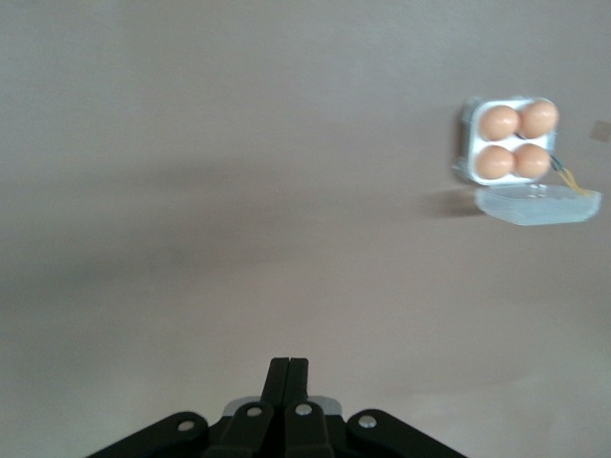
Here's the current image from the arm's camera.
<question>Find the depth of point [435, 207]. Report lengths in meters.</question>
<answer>0.509 meters</answer>
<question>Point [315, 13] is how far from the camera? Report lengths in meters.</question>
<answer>0.420 meters</answer>
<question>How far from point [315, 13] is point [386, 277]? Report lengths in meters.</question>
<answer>0.340 meters</answer>
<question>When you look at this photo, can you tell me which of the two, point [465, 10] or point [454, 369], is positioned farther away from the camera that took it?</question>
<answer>point [454, 369]</answer>
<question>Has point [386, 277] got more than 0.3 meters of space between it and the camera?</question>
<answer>yes</answer>
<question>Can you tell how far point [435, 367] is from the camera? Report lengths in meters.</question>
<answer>0.601 meters</answer>
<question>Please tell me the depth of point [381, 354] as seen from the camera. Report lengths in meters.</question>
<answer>0.584 meters</answer>
